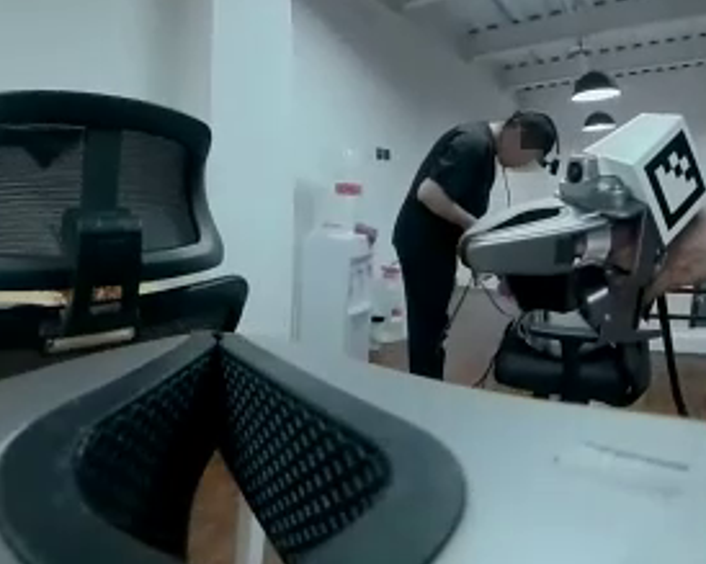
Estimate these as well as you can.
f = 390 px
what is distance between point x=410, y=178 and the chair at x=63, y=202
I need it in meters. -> It comes to 3.404m.
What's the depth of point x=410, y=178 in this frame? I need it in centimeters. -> It's 348.2cm away.
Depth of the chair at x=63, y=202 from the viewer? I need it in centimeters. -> About 27.2cm.
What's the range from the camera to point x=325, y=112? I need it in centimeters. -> About 232.9cm.
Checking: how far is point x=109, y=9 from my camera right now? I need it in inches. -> It's 42.2in away.
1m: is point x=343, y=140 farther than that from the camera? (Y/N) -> Y
